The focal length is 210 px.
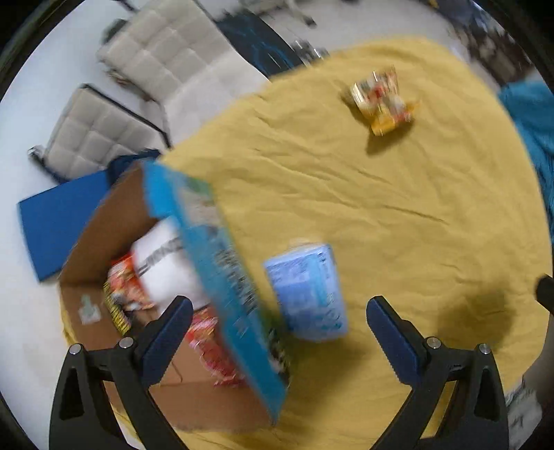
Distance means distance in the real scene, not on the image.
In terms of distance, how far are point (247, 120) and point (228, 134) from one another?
3.9cm

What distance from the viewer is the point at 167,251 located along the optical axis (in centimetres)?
19.7

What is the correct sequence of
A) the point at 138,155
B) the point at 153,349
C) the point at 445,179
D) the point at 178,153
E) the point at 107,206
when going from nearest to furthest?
1. the point at 153,349
2. the point at 107,206
3. the point at 445,179
4. the point at 178,153
5. the point at 138,155

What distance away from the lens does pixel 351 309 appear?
0.882 ft

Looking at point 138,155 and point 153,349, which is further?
point 138,155

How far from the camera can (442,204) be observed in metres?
0.235

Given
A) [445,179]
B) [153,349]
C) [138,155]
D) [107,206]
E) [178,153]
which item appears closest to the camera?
[153,349]

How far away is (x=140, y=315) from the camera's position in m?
0.280

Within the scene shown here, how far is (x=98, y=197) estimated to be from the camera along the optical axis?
62.2 cm

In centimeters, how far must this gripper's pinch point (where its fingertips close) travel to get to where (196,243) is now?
9.0

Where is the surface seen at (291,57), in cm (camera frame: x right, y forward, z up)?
(7.4, 95.8, 107.0)

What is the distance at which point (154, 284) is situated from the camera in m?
0.202

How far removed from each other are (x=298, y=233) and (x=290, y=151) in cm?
12.1

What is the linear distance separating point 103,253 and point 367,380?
455 mm

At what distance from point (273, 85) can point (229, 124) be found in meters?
0.108

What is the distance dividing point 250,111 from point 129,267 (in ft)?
1.027

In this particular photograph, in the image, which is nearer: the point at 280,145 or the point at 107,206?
the point at 107,206

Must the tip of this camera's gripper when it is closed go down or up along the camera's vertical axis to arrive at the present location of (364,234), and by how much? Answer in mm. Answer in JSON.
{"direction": "up", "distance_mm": 33}

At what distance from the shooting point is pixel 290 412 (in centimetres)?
28.0

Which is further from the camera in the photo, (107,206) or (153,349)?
(107,206)

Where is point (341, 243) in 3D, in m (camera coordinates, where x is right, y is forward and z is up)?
(0.084, 0.275, -0.013)

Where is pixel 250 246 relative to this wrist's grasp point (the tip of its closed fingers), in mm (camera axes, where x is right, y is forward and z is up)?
(-38, 148, 18)

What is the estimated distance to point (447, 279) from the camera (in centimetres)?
23.0

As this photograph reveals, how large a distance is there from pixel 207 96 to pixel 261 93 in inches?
24.03

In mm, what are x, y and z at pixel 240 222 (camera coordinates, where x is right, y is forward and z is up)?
(-52, 288, 16)

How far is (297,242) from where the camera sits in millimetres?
282

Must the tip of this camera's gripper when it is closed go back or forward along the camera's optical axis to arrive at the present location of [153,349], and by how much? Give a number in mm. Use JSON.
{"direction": "back", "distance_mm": 65}
